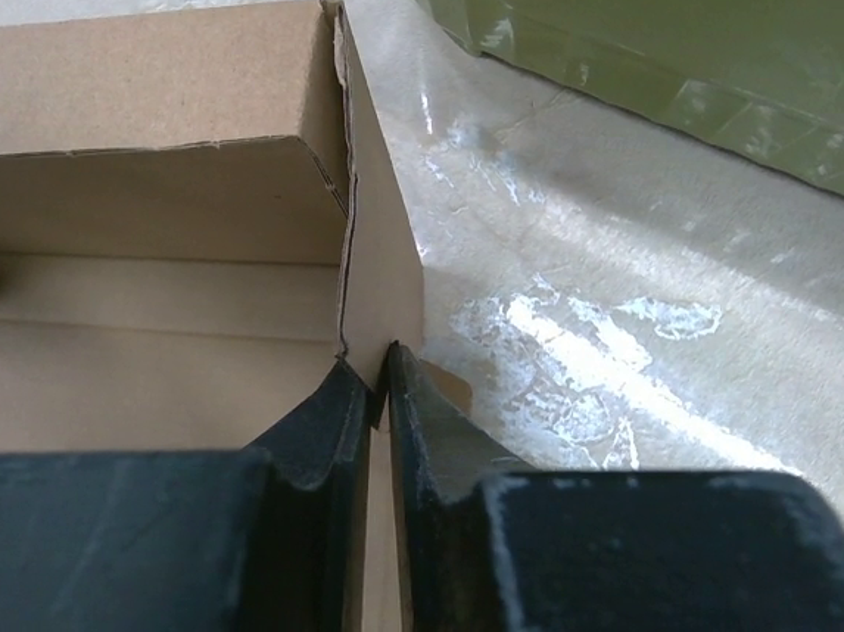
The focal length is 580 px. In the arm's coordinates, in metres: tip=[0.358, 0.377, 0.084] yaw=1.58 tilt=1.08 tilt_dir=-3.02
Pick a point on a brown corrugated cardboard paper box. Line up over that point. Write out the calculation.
Brown corrugated cardboard paper box: at (155, 201)
Where the gripper would land: (378, 357)
Error right in the image: about -0.058 m
Error up in the image: about 0.041 m
Image right, in the arm's axes = (cos(yaw), sin(yaw)) = (cos(1.58), sin(1.58)) = (-0.009, 1.000)
Image up, in the arm's axes = (-sin(yaw), cos(yaw)) = (-1.000, -0.009)
Move = error right * image right + error up * image up = -0.058 * (-0.009, 1.000) + 0.041 * (-1.000, -0.009) = (-0.040, -0.058) m
New position = tip + move = (0.358, 0.377) + (-0.040, -0.058) = (0.318, 0.319) m
Length of the move = sqrt((-0.040)^2 + (-0.058)^2) = 0.070 m
Lined up before moving (within 0.02 m)? 0.070 >= 0.02, so no
